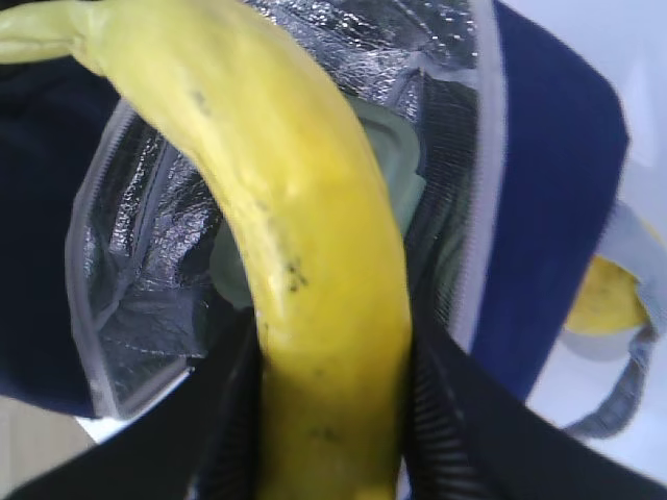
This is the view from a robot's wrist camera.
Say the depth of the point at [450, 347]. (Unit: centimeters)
9.5cm

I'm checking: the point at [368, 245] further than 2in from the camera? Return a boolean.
True

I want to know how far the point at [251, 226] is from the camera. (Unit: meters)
0.093m

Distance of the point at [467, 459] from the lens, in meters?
0.064m

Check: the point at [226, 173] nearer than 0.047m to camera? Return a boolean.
False

